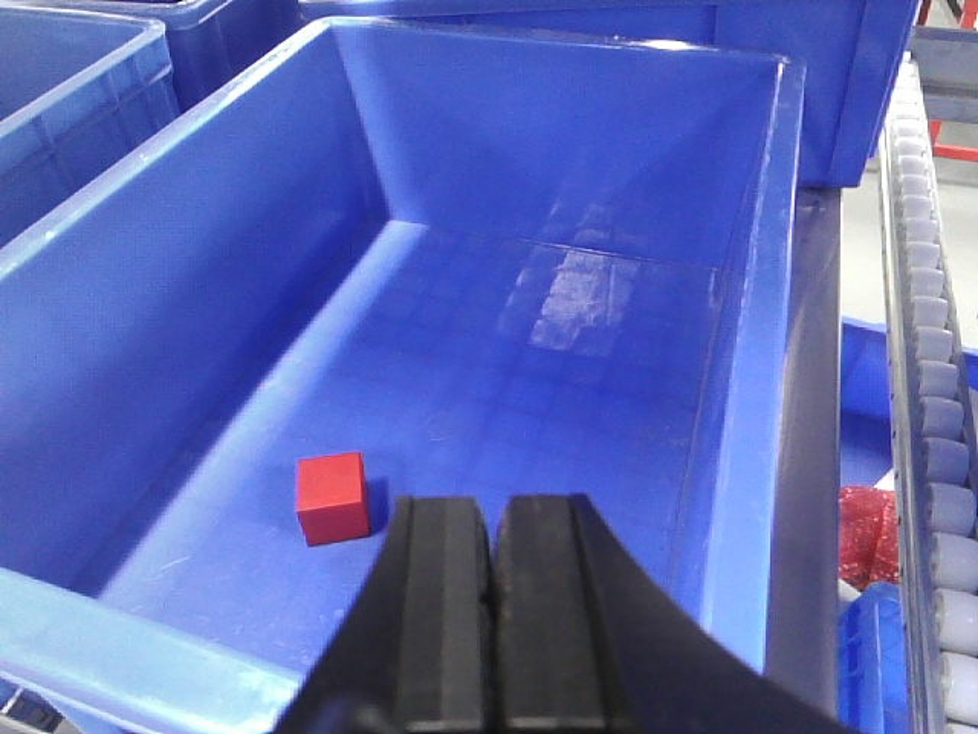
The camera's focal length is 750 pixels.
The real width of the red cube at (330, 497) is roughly 3.6 centimetres.
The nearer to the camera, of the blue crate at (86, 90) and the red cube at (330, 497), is the red cube.
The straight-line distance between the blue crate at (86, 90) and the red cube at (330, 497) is 33.1 centimetres.
